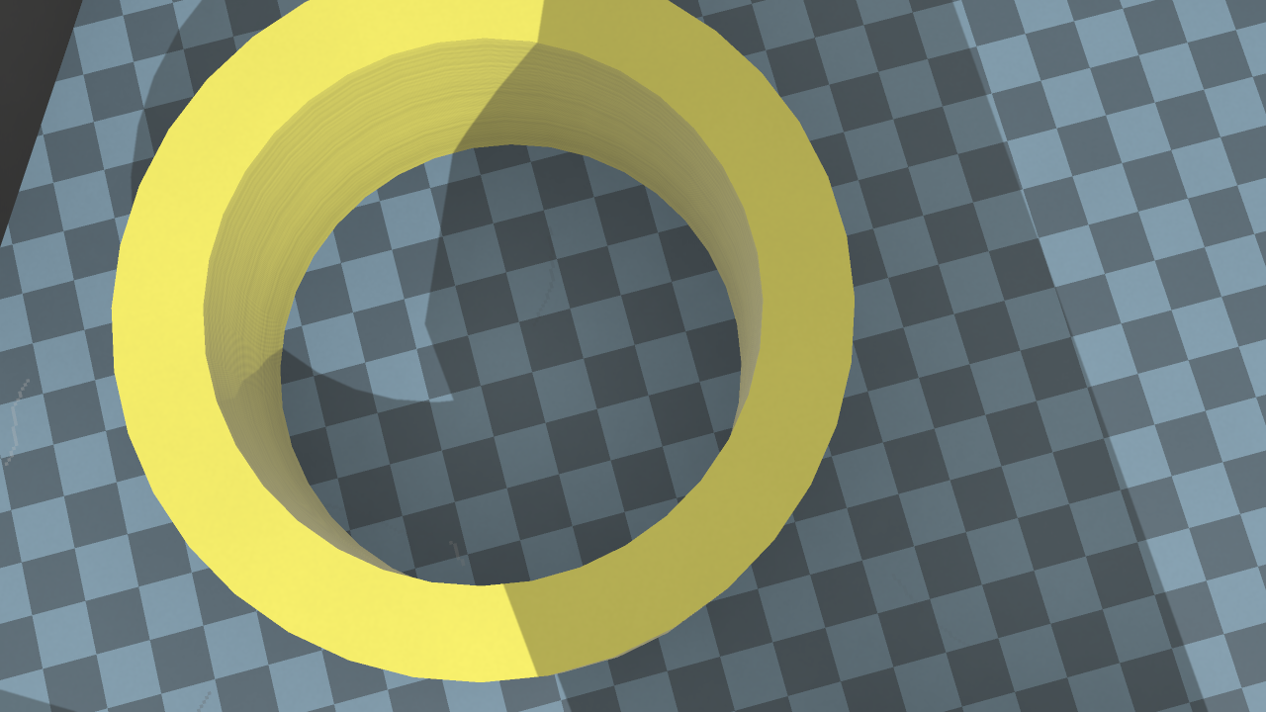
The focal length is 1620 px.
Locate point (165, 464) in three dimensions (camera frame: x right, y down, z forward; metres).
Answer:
(-0.062, 0.014, 0.216)

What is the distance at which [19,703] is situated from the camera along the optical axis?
0.846ft

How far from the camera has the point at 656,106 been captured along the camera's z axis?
0.230m

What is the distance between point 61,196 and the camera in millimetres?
273

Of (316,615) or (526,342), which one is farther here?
(526,342)

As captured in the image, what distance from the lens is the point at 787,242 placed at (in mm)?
221

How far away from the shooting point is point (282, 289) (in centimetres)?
26.1

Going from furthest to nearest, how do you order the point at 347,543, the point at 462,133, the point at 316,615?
the point at 462,133 > the point at 347,543 > the point at 316,615

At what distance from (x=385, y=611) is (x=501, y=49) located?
8.0 cm

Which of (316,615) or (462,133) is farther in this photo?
(462,133)

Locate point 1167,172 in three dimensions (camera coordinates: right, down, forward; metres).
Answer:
(0.090, -0.031, 0.273)

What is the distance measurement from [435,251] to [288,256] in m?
0.025

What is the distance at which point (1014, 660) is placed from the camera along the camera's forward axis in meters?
0.258

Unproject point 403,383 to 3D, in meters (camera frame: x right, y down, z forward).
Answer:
(-0.038, 0.004, 0.267)

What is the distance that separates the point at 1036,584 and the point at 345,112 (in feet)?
0.430

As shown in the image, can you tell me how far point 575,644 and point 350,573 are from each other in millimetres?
31

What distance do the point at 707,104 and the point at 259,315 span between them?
0.078 m

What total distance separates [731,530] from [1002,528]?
6.7 cm

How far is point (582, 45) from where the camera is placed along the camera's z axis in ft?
0.744

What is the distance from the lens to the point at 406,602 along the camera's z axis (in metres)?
0.213

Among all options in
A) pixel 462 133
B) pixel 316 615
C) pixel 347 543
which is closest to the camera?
pixel 316 615

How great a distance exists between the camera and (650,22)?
22.7 centimetres

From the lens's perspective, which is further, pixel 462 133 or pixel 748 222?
pixel 462 133
